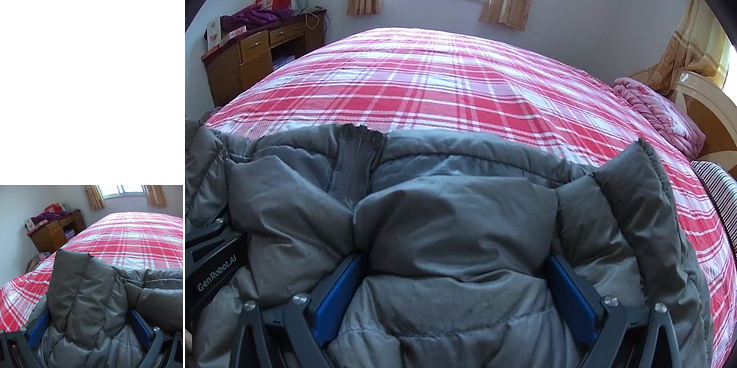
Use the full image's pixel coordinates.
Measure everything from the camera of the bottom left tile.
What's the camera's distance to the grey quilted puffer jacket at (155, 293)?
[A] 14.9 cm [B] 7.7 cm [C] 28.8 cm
[B] 7.7 cm

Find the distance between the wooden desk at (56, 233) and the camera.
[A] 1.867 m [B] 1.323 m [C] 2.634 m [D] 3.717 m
[B] 1.323 m

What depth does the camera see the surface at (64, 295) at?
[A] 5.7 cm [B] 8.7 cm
[B] 8.7 cm

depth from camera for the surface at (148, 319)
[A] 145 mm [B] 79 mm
[B] 79 mm

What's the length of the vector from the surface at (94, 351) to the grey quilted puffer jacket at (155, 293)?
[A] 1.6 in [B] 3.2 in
[B] 3.2 in

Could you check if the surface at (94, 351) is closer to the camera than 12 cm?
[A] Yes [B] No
[A] Yes

